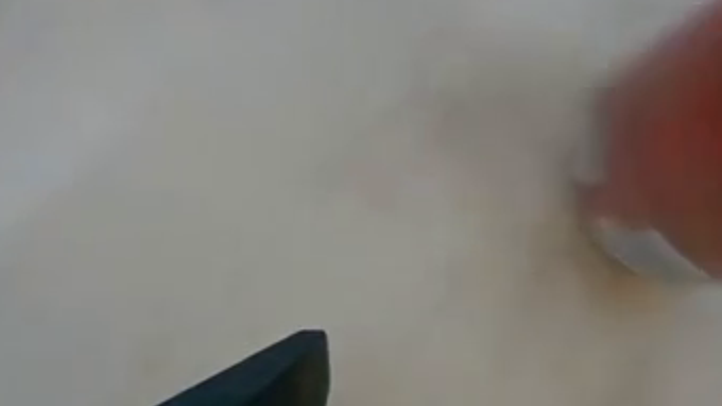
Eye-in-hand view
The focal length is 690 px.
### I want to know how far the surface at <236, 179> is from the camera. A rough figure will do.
around 19 centimetres

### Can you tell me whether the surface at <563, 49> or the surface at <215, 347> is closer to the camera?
the surface at <215, 347>

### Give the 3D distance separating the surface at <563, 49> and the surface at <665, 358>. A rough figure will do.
around 10 centimetres

